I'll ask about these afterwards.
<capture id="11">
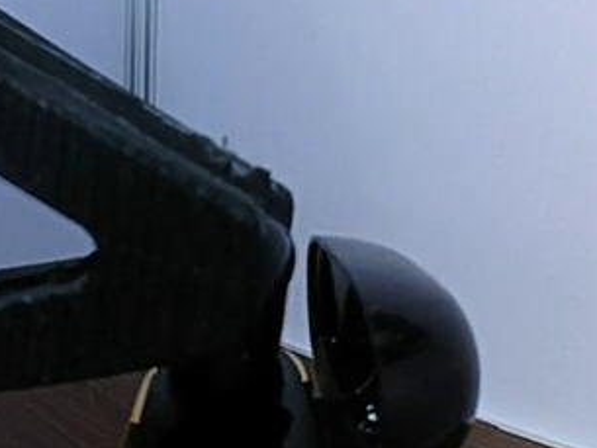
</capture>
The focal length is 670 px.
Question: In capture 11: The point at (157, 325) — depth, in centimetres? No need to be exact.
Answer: 6

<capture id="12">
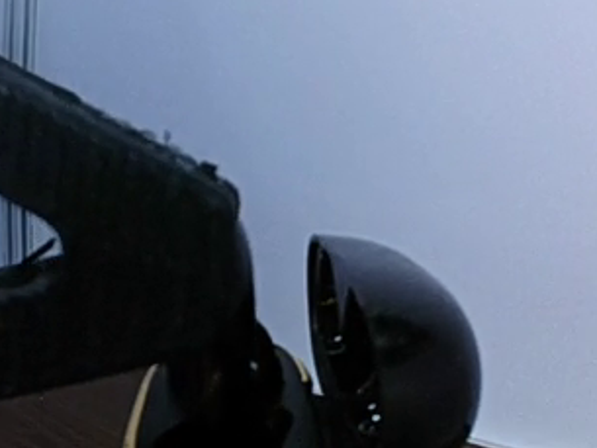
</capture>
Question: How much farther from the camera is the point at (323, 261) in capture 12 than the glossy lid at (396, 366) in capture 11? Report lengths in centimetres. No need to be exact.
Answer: 2

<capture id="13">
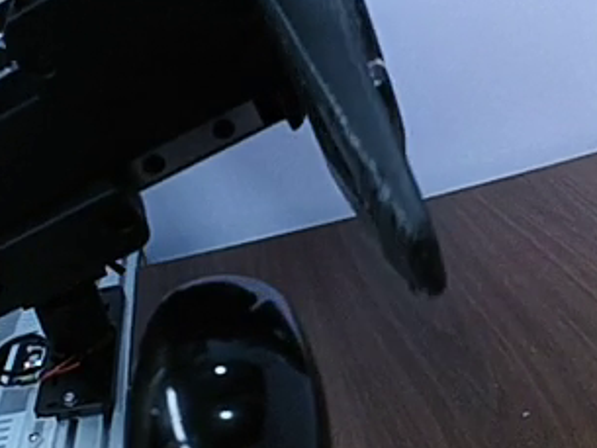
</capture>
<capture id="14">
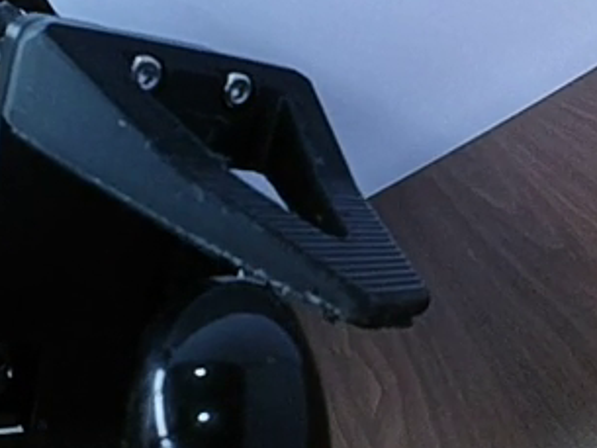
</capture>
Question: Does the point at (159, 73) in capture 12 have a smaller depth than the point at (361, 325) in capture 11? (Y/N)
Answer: N

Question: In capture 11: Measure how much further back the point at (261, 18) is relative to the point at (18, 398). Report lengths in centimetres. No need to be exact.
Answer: 16

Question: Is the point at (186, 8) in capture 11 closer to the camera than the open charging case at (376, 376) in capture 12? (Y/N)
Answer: N

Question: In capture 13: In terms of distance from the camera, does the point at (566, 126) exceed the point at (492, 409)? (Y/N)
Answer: Y

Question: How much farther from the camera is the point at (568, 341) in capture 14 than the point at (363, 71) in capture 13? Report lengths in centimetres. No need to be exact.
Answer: 33

